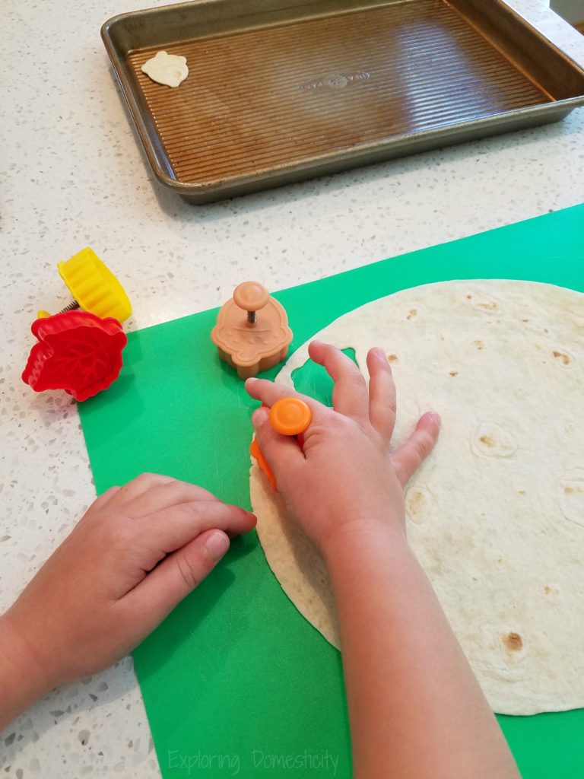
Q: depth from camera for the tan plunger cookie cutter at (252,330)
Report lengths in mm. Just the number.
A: 488
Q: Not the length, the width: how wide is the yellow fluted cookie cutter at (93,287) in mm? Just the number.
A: 51
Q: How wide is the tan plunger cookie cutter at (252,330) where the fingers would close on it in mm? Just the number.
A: 50
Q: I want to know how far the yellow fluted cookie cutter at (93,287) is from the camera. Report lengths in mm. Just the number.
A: 491
